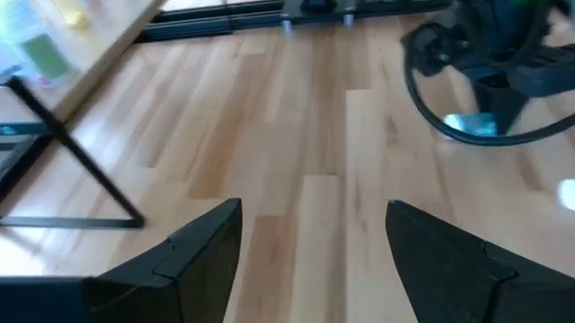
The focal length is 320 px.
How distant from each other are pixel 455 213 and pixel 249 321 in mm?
196

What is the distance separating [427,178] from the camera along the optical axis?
0.31 meters

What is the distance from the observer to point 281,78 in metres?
0.46

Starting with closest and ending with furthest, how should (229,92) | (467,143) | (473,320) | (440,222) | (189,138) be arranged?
(473,320) → (440,222) → (467,143) → (189,138) → (229,92)

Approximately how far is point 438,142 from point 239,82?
28.4 centimetres

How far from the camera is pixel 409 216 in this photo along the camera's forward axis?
0.09m

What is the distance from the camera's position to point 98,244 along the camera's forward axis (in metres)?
0.32

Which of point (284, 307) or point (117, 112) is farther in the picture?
point (117, 112)

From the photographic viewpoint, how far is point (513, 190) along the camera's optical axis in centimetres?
28.6

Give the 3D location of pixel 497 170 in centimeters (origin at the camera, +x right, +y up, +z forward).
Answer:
(19.9, -0.9, 30.2)

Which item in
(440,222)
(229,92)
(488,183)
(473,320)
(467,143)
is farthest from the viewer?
(229,92)

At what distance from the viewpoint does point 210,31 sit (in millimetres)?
589

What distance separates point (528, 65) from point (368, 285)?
0.663ft

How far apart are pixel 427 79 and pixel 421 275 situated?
380 millimetres

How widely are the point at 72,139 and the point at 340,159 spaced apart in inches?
9.47

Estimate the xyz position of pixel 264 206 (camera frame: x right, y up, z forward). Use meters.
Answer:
(-0.023, -0.044, 0.318)

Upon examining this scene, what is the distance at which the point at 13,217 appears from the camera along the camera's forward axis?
360mm

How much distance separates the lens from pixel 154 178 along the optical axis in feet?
1.21

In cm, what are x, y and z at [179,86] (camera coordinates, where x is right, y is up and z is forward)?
(-16.5, 11.5, 49.3)

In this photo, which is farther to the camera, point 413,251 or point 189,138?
point 189,138

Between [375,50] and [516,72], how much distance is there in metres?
0.26

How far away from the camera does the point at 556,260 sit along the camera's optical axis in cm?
24.1

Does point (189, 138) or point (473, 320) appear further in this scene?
point (189, 138)
